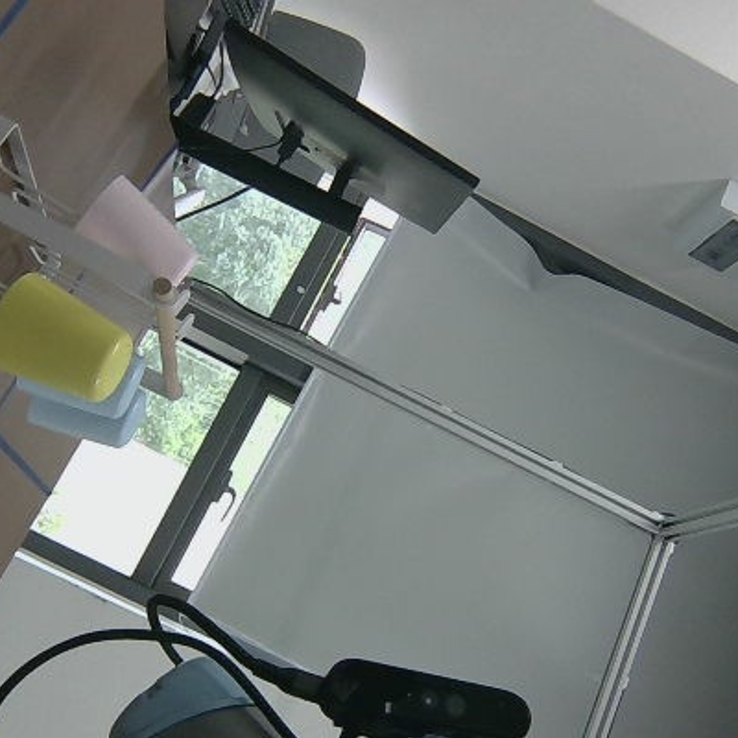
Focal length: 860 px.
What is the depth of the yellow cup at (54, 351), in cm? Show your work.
Real size ≈ 6.5 cm
Edge pixels: (38, 383), (80, 301)
Size in pixels = √((80 − 38)² + (383 − 301)²) = 92 px
Depth = focal length × real size ÷ size in pixels = 860 × 6.5 ÷ 92 = 60.8 cm
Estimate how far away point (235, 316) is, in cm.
137.1
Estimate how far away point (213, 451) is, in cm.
276.8
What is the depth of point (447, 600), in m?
2.61
